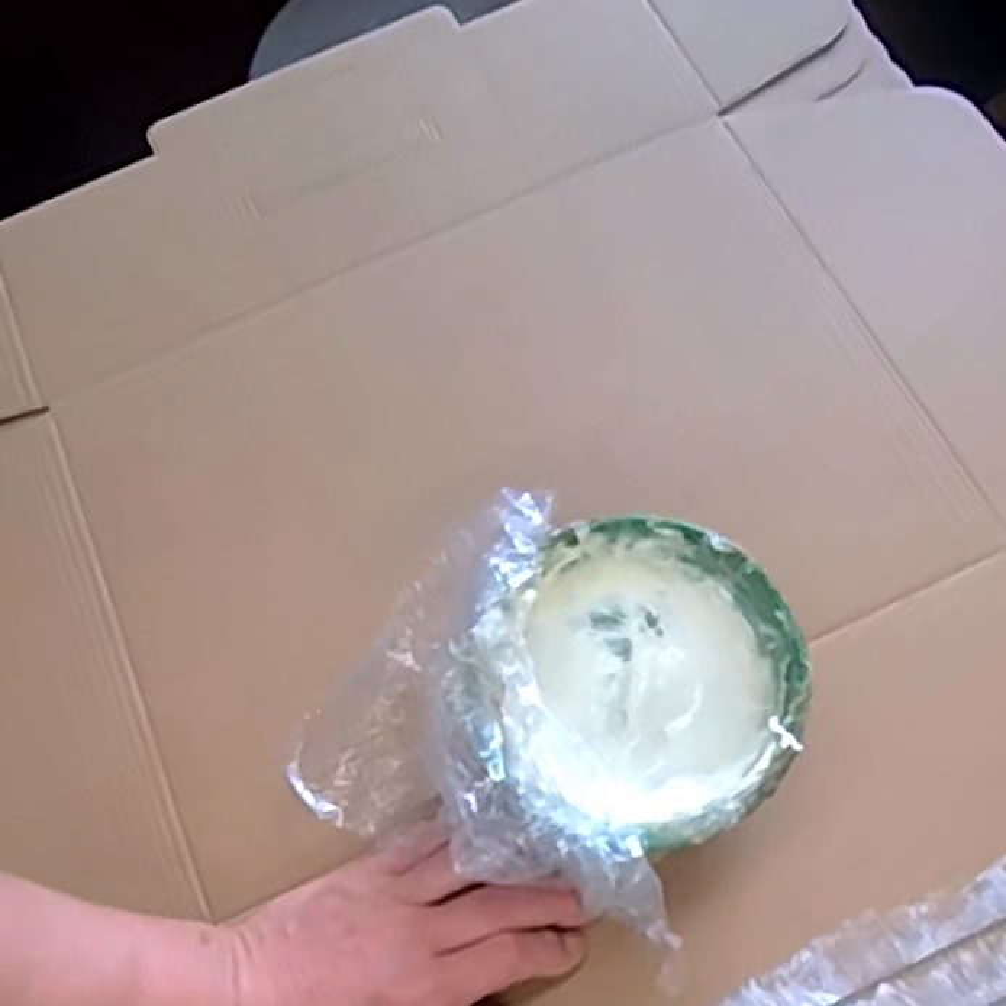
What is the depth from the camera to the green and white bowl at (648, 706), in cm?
45.4
